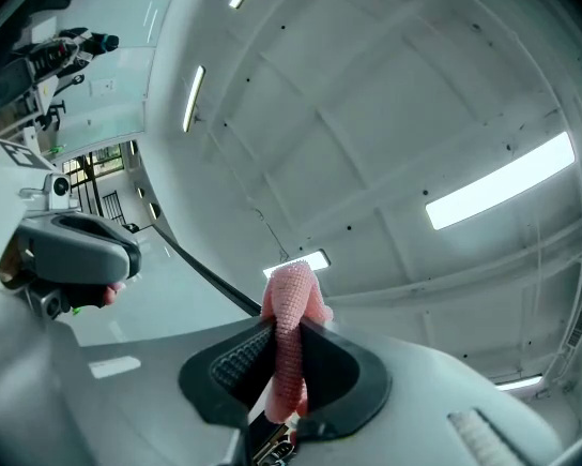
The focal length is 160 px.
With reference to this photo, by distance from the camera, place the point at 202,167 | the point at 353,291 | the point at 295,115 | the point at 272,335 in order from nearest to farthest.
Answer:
the point at 272,335, the point at 295,115, the point at 353,291, the point at 202,167

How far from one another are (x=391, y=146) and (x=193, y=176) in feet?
13.35

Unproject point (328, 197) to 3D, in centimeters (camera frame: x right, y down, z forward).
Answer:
(55.7, -51.9, 232.7)

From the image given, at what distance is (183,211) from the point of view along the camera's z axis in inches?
127.43

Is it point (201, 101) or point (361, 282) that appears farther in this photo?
point (201, 101)

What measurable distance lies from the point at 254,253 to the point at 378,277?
2.84 metres

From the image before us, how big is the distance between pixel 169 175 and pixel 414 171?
15.012 ft

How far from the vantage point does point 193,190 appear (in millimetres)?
3478

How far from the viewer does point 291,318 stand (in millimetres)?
94

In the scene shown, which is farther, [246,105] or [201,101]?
[201,101]

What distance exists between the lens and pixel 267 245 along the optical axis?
143.32 inches

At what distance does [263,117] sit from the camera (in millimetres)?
2441

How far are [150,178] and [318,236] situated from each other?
3.87 metres

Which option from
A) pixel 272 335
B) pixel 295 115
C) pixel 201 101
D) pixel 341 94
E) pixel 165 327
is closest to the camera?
pixel 272 335

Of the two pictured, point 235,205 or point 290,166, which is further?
point 235,205

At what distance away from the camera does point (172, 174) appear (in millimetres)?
3232

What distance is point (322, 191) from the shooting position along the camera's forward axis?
2.35 metres

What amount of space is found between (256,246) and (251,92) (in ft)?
10.71

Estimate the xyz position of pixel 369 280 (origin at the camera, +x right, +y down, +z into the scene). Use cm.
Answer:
(118.8, 70.6, 226.2)

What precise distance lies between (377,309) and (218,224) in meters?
3.64

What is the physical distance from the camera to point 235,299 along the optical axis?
0.801 ft

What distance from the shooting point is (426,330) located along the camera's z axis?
167.9cm

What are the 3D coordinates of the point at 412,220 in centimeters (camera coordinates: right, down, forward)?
(141.7, -15.6, 164.7)
